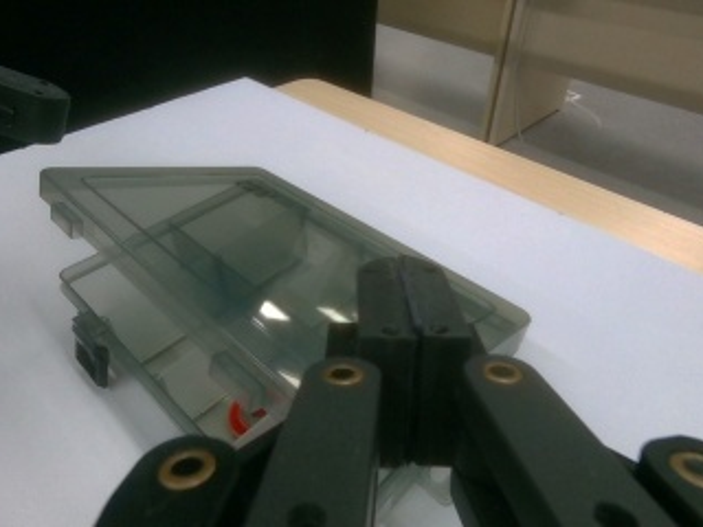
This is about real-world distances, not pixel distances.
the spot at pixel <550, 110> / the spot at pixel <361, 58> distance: 112.5 cm.
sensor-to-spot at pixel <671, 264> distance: 32.0 cm.
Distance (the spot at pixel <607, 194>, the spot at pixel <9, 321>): 45.8 cm.
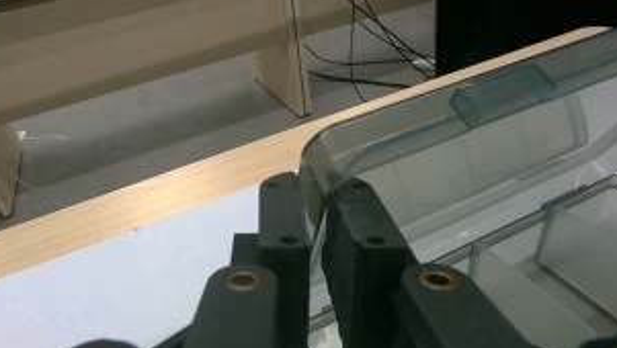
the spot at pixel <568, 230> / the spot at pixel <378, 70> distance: 201.4 cm.
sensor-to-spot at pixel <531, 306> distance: 19.9 cm.
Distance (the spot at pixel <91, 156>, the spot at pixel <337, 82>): 115.0 cm.
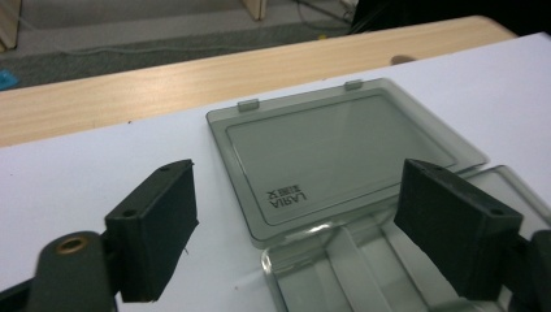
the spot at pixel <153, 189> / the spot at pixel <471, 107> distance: 34.5 cm.
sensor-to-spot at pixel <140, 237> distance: 6.5 cm.
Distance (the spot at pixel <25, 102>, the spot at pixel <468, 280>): 38.2 cm.
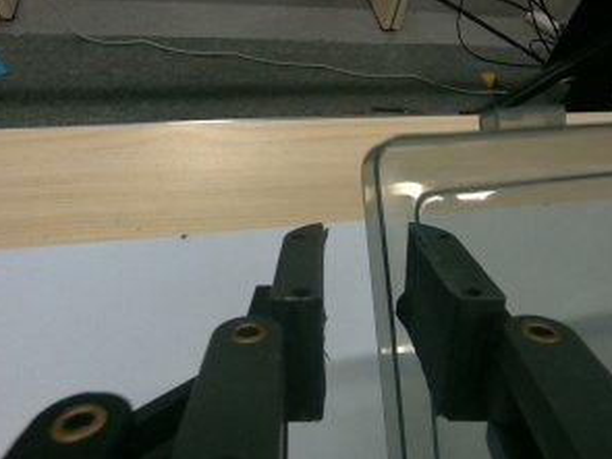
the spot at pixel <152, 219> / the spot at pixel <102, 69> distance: 119.8 cm.
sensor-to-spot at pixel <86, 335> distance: 28.0 cm.
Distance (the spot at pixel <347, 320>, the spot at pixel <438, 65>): 140.2 cm.
